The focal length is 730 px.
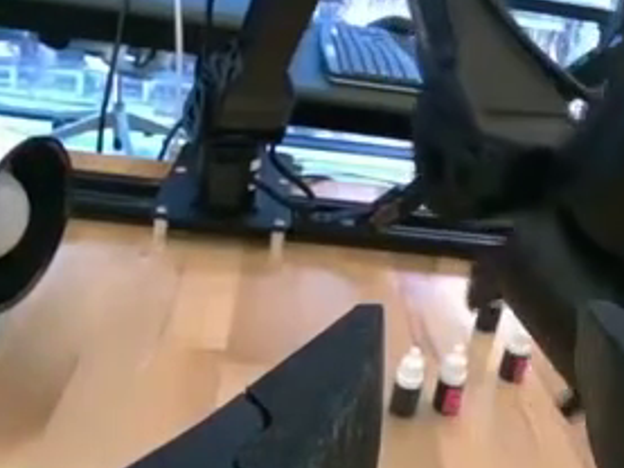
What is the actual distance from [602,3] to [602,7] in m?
0.03

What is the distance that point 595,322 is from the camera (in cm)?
9.5

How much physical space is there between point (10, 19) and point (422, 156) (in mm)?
836

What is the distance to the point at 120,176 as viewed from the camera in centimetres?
76.2

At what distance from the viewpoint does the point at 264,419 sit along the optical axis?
70 millimetres

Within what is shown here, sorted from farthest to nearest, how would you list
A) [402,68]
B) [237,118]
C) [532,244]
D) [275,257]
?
[402,68] → [275,257] → [237,118] → [532,244]

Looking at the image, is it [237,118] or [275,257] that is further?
[275,257]

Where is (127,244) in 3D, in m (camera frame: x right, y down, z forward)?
(-0.163, 0.008, 0.677)

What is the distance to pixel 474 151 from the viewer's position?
0.31 metres

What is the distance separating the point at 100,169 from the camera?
78.4 cm

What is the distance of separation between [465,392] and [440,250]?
0.745 ft

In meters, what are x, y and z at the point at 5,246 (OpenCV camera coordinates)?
(-0.181, 0.007, 0.458)

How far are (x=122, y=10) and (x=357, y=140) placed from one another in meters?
0.35

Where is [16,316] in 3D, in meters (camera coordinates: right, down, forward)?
(-0.210, 0.059, 0.553)

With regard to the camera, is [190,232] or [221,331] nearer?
[221,331]

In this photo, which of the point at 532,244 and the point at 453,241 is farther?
the point at 453,241

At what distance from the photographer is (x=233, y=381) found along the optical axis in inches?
20.18

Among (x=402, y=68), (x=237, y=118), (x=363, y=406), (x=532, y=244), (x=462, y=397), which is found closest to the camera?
(x=363, y=406)

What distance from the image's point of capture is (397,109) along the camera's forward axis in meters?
1.02

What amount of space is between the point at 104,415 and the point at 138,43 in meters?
0.65

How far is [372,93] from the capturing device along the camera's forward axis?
101.9 centimetres

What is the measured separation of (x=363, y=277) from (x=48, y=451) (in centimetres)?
32.2

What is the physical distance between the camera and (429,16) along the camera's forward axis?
0.35m
